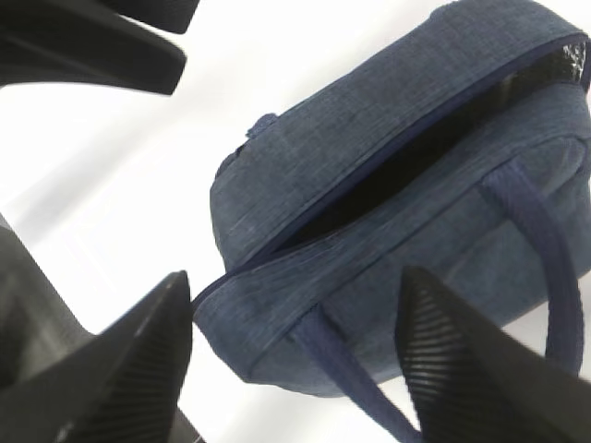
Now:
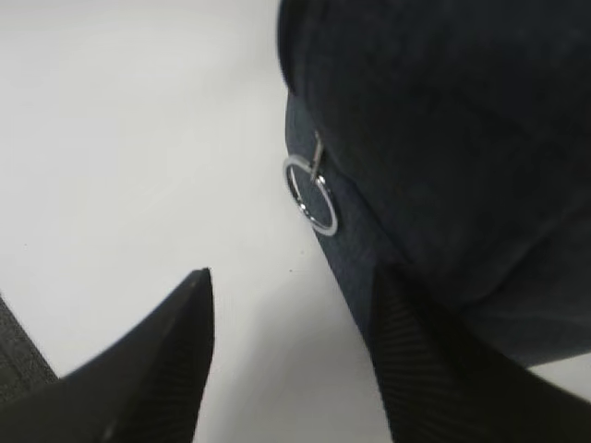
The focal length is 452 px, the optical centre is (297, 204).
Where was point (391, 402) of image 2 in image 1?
on the gripper
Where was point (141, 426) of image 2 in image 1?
on the gripper
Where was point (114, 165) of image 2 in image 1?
hidden
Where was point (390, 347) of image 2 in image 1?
on the gripper
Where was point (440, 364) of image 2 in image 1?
on the gripper
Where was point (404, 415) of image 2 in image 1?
on the gripper
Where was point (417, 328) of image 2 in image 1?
on the gripper
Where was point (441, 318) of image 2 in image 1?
on the gripper
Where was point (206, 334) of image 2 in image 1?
on the gripper
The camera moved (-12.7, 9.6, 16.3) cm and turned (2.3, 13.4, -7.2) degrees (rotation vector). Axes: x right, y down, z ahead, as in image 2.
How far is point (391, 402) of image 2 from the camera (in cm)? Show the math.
Match in image 1: it moves with the camera, so can't triangulate
Estimated depth ≈ 10.4 cm
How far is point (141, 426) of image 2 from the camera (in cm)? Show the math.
Match in image 1: it moves with the camera, so can't triangulate
Estimated depth ≈ 6.5 cm
